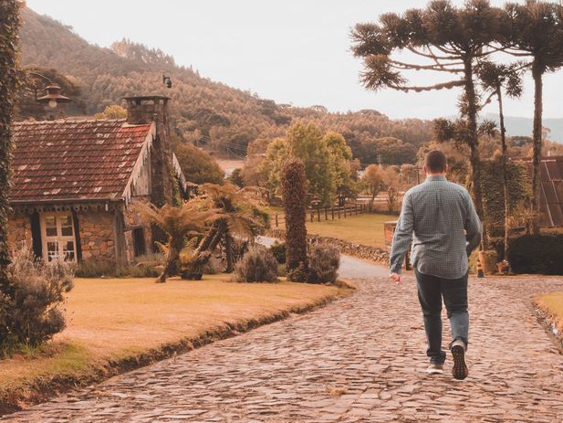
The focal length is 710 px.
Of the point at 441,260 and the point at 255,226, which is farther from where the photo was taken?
the point at 255,226

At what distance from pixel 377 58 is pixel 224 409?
27.6 m

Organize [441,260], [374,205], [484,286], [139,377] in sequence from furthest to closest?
1. [374,205]
2. [484,286]
3. [139,377]
4. [441,260]

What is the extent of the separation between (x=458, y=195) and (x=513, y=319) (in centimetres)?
723

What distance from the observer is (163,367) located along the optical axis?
890 centimetres

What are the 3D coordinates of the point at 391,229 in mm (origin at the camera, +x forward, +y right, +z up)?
(40816, 6359, -1051)

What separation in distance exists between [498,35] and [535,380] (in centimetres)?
2785

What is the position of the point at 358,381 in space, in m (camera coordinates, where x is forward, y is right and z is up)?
(7.02, 0.76, -1.68)

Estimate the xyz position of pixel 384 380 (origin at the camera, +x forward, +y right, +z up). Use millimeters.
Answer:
(7024, 1021, -1672)

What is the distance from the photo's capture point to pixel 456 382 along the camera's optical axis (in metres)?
6.84

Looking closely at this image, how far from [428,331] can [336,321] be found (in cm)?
601

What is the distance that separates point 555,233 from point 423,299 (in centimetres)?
2657

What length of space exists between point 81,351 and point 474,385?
193 inches

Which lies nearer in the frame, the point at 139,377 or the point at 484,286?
the point at 139,377

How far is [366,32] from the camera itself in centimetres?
3389

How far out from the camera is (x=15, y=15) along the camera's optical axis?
29.3 ft

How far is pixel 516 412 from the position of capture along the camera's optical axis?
19.0 ft

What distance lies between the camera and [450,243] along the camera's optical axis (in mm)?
6904

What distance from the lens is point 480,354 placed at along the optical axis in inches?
354

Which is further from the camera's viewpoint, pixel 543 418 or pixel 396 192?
pixel 396 192

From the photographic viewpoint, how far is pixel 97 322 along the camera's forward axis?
11573 millimetres

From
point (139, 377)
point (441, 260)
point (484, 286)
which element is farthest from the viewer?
point (484, 286)

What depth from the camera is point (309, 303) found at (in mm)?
16748
